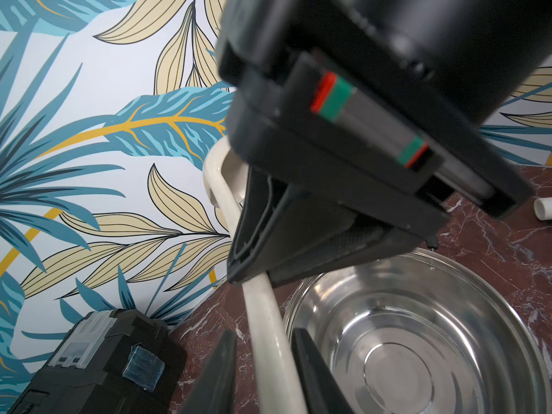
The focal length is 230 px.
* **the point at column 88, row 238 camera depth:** 0.480 metres
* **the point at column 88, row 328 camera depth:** 0.428 metres
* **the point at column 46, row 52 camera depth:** 0.385 metres
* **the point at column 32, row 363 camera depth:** 0.474 metres
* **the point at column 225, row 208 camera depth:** 0.162 metres
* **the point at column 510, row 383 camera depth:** 0.248 metres
